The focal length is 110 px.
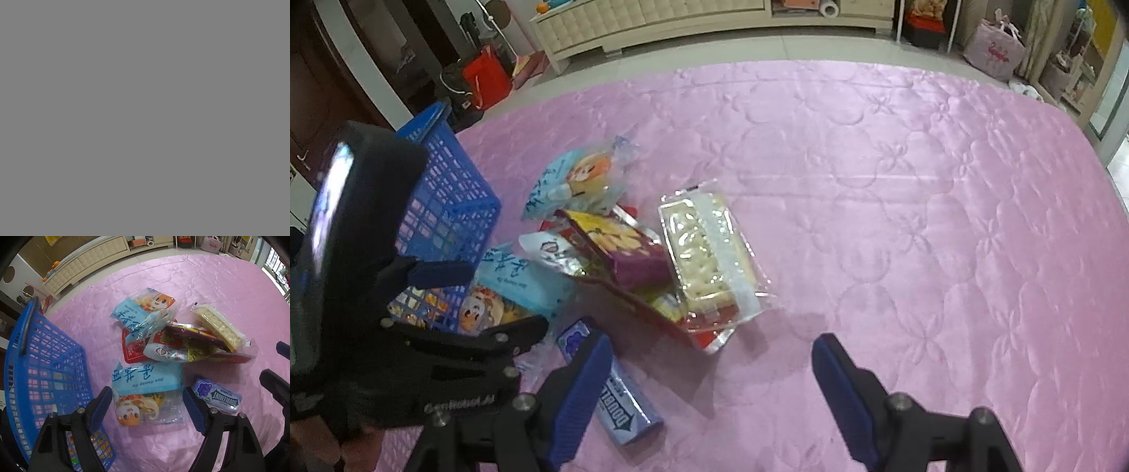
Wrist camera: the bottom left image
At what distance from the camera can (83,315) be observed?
0.640 feet

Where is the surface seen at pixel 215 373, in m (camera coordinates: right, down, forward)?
(0.092, 0.020, 0.127)

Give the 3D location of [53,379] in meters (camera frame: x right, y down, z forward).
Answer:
(-0.095, 0.022, 0.083)

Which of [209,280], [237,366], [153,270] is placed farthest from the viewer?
[153,270]

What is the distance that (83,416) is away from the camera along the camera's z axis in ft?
0.203

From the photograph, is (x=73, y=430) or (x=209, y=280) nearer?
(x=73, y=430)

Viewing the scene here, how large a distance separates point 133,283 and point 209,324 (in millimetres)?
167

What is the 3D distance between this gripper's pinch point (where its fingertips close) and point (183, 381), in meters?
0.047

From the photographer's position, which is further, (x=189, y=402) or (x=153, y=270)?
(x=153, y=270)

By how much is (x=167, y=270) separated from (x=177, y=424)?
11.21 inches

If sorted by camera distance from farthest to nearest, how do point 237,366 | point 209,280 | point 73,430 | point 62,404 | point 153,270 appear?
point 153,270 > point 209,280 > point 237,366 > point 62,404 > point 73,430

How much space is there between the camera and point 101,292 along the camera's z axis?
203 mm

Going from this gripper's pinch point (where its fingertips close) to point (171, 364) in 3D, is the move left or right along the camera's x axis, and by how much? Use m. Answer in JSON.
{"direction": "right", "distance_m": 0.026}

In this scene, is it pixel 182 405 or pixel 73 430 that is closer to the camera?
pixel 73 430

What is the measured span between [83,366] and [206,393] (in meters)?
0.177

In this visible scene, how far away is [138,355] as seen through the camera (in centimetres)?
14.7

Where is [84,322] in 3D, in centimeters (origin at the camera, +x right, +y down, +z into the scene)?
(-12.1, -6.9, 18.8)

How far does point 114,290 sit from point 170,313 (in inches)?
6.07

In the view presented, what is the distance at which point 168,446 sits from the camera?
11.5 cm

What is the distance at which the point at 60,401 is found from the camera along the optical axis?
8.3 cm

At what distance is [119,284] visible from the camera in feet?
0.649

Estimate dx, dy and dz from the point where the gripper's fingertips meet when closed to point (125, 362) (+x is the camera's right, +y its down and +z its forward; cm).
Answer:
(-2.9, -2.8, 2.3)

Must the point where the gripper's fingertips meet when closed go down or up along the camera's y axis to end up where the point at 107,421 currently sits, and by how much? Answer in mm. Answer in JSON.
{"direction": "down", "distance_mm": 59}

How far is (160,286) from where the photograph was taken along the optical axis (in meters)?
0.176

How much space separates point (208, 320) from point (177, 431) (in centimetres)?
15.2

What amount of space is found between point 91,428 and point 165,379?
0.266 feet

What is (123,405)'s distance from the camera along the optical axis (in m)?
0.107
